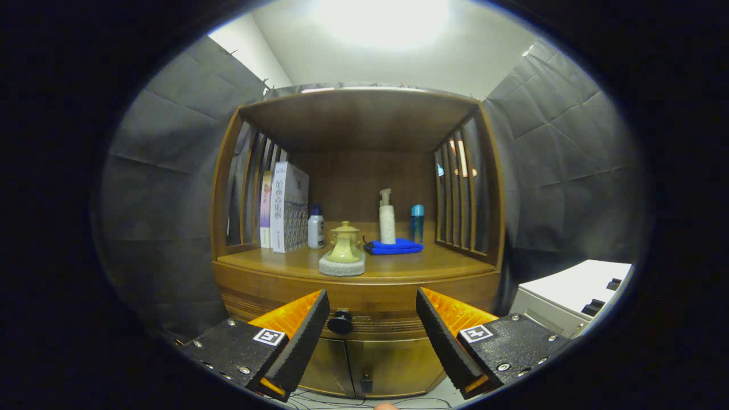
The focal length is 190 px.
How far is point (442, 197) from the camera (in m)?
0.579
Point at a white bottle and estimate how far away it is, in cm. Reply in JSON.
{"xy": [315, 220], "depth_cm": 47.9}
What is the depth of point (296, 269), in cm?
29.2
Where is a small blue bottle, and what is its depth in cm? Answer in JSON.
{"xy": [418, 211], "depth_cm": 52.1}
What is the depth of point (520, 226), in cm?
82.5
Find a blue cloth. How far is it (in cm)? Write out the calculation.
Position in the image: (403, 246)
Opposite edges: (368, 248), (421, 244)
Apparent size = √((421 - 368)² + (248 - 244)²) = 53 px
Real size ≈ 13.5 cm
Distance = focal length × real size / apparent size = 190 × 13.5 / 53 = 48.4 cm
